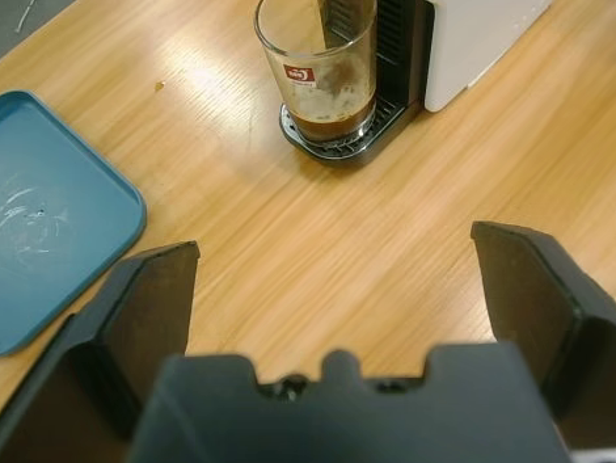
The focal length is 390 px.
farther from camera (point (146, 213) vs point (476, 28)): point (146, 213)
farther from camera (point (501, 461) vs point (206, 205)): point (206, 205)
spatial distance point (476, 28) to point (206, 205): 0.24 m
